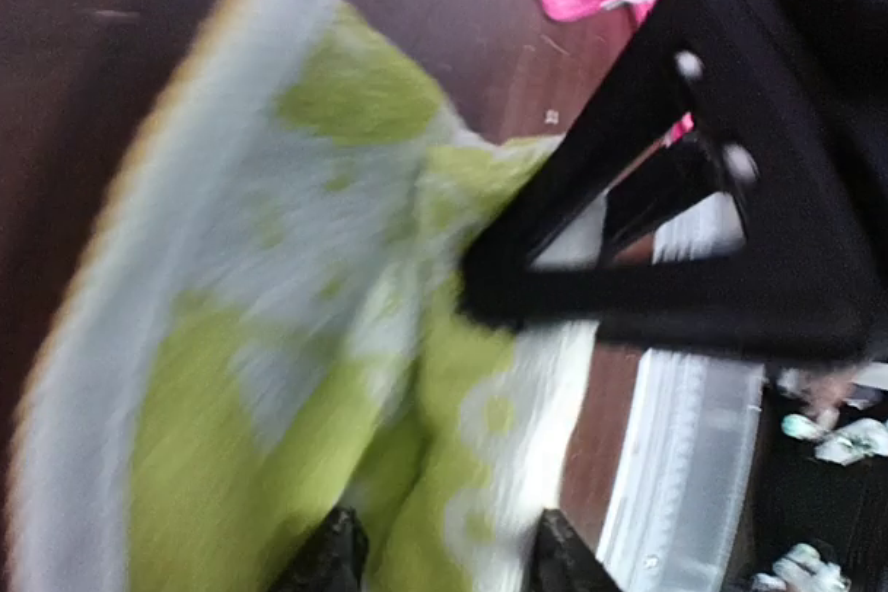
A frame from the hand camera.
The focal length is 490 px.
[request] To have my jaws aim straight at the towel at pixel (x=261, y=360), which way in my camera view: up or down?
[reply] Up.
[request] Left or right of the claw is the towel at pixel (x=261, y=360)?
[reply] Left.
